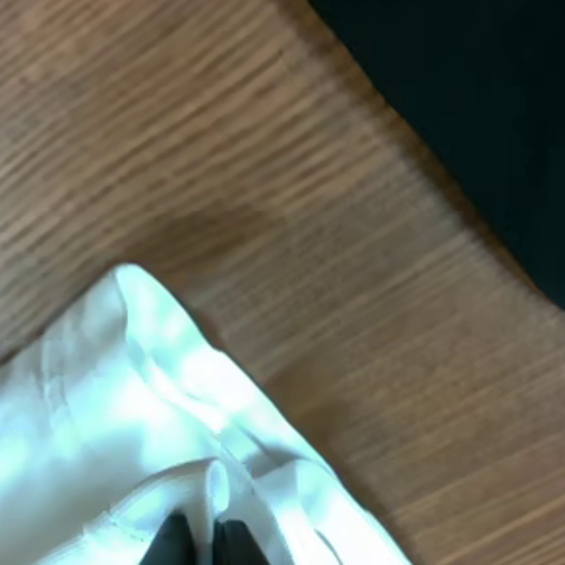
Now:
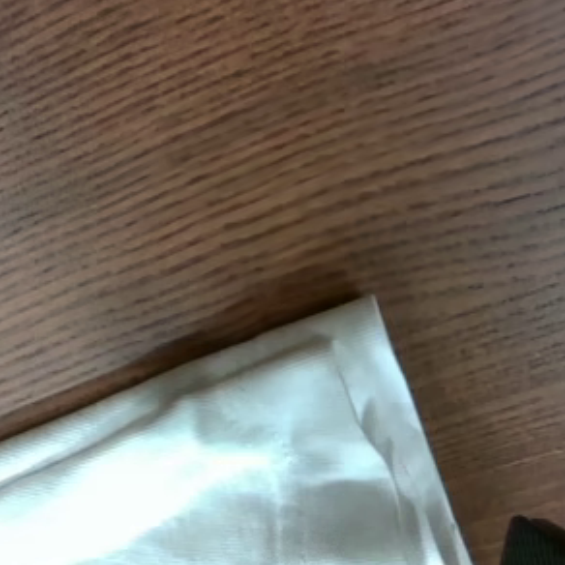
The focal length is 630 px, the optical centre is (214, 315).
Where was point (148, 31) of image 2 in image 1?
out of view
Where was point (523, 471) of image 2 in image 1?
[351, 386]
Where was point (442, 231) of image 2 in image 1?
[186, 200]
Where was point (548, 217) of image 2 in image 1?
[274, 164]
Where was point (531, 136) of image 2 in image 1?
[227, 99]
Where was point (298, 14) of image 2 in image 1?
out of view
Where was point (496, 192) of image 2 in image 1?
[218, 155]
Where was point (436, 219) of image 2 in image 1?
[176, 192]
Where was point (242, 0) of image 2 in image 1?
out of view
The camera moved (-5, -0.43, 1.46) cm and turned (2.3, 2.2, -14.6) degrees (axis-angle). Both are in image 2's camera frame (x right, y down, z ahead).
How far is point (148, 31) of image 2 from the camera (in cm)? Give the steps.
Same point in image 1: out of view, so can't triangulate
Depth by eye ≈ 10.8 cm
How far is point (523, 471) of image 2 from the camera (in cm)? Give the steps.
Same point in image 1: (351, 386)
Lens distortion: small
With the camera's turn undone = (351, 386) rotated by (-2.3, -2.2, 14.6) degrees = (301, 440)
Disparity in x = 301 − 523 = -222 px
Pixels from centre = 301 − 214 = 87 px
Depth = (focal length × move right − pixels from centre × move ahead) / disparity = (630 × (-5) − 87 × 1.46) / (-222) = (-3150 − 127.02) / (-222) = -3277.02 / (-222) = 14.8 cm
